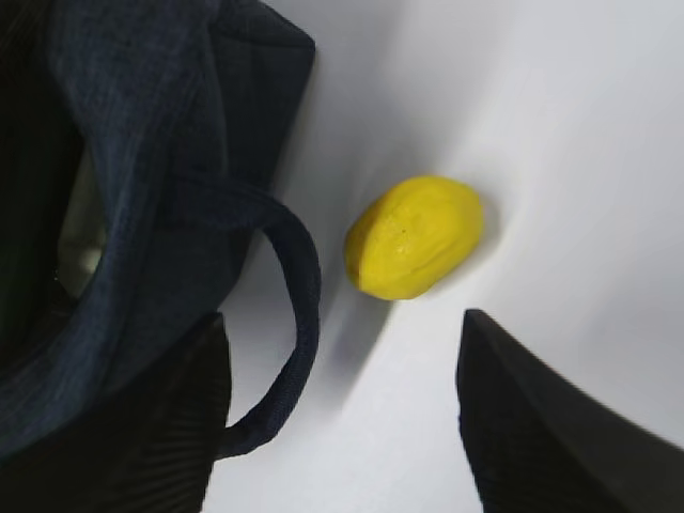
Moving straight along its axis, the tool tip reaches the level of the lemon at <421, 229> after 10.6 cm.
To be in line with the lemon at <421, 229>, the fingertips should slide 3.7 cm to the right.
